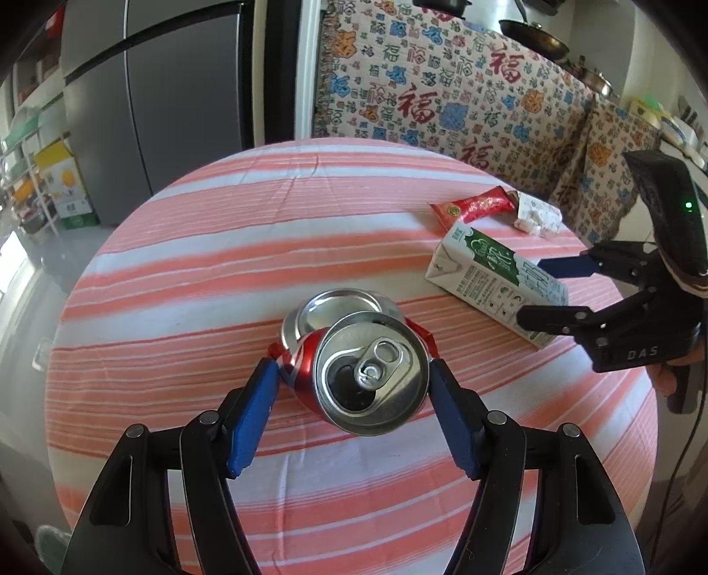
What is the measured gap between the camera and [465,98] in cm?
55.8

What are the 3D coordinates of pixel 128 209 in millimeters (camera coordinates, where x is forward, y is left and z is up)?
(750, 853, 323)

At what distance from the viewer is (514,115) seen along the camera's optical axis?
568mm

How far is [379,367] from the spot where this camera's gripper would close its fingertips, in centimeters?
3.4

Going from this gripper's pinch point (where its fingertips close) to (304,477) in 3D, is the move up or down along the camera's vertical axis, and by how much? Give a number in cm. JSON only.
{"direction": "down", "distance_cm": 5.0}

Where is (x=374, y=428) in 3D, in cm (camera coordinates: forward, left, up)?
(9.1, -0.9, -5.0)

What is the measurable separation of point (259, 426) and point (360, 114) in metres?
0.759

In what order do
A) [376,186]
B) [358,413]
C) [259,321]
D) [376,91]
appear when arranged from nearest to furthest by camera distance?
[358,413] < [259,321] < [376,186] < [376,91]

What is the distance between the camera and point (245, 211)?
220mm

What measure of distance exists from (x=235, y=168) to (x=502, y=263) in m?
0.287

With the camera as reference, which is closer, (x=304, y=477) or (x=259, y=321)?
(x=304, y=477)

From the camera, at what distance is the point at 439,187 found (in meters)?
0.294

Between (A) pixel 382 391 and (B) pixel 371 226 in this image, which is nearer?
(A) pixel 382 391

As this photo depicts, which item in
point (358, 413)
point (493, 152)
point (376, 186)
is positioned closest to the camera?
point (358, 413)

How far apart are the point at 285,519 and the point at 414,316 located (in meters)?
0.139

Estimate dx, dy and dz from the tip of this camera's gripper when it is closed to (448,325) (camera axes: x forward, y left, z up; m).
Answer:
(0.039, -0.064, 0.014)

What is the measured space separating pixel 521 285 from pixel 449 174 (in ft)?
0.762

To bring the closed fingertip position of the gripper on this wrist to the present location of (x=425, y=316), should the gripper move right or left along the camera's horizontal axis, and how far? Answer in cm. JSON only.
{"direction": "right", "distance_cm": 4.9}

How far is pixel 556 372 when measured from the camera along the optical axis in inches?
6.04

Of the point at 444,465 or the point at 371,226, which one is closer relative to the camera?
the point at 444,465

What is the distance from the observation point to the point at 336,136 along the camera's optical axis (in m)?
0.669

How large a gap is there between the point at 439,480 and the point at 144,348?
7.10 inches

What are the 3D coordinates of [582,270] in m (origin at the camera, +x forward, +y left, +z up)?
(0.184, -0.215, 0.022)

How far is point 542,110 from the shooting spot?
1.734 feet

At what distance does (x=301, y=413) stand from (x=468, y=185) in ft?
1.085

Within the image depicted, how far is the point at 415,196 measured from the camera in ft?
0.886

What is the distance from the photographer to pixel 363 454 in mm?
114
